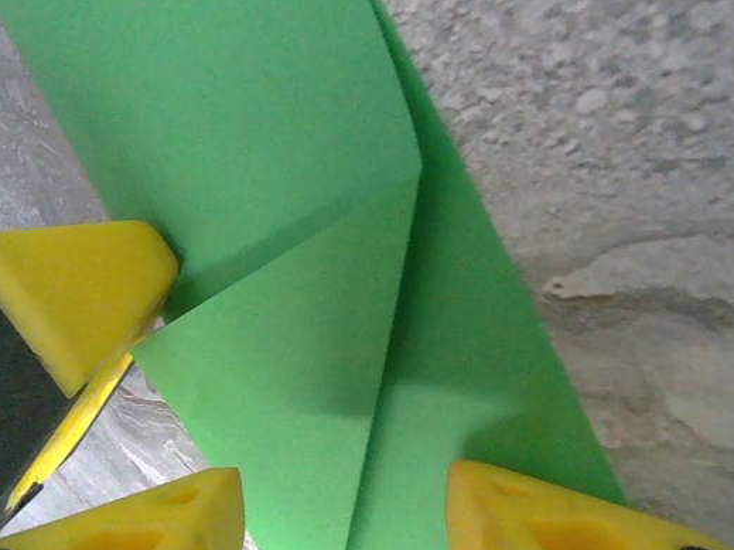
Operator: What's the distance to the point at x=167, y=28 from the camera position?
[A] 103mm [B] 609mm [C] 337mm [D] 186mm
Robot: A
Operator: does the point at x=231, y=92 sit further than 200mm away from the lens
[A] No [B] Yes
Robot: A
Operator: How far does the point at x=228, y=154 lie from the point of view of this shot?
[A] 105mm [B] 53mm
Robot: A
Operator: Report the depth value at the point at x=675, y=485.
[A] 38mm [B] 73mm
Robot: B
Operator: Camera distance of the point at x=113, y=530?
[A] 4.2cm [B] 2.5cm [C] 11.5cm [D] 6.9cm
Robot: D
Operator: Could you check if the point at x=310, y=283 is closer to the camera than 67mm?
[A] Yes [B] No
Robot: B
